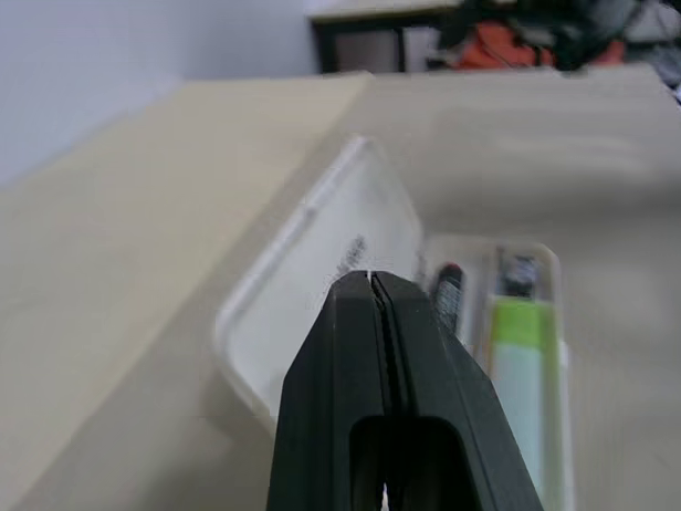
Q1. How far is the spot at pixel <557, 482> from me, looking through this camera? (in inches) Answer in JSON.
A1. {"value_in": 6.7}

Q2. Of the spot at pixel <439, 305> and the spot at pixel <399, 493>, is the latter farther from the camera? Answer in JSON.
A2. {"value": false}

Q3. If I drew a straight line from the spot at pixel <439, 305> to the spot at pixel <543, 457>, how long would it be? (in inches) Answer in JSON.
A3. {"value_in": 3.6}

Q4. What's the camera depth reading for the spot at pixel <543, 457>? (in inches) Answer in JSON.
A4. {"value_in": 7.1}

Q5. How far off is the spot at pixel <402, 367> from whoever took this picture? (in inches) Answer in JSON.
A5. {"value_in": 2.5}

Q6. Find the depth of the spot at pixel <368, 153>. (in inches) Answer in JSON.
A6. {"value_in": 9.3}

